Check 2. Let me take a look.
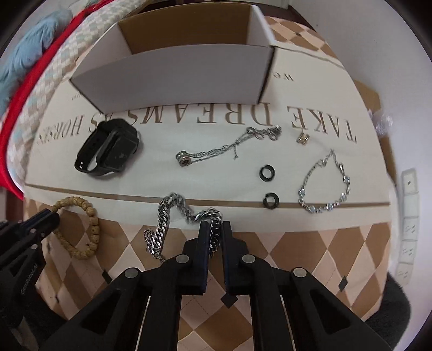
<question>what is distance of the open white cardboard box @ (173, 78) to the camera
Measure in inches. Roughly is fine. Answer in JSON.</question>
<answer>{"estimate_in": 4}</answer>
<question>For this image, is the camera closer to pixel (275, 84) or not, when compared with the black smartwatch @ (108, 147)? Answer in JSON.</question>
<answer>{"estimate": false}</answer>
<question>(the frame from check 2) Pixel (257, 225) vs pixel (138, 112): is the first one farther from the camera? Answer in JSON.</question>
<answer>{"estimate": false}</answer>
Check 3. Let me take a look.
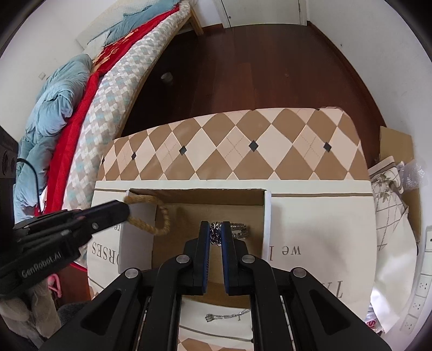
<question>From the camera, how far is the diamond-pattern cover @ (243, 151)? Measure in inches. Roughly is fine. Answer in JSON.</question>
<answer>{"estimate_in": 10}</answer>
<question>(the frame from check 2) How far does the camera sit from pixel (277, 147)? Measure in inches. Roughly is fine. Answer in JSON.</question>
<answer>{"estimate_in": 5}</answer>
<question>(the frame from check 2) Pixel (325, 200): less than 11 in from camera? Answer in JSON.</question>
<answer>{"estimate": true}</answer>
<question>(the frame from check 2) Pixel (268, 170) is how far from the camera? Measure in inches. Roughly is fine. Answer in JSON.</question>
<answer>{"estimate_in": 5}</answer>
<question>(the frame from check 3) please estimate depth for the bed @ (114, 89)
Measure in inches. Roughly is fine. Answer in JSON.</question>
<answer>{"estimate_in": 18}</answer>
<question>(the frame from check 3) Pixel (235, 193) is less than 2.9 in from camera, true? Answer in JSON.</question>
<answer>{"estimate": false}</answer>
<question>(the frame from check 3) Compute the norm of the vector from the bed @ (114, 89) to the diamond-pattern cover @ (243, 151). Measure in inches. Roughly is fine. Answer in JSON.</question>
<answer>{"estimate_in": 22}</answer>
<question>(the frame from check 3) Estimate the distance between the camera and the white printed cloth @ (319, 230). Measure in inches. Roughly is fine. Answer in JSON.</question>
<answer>{"estimate_in": 7}</answer>
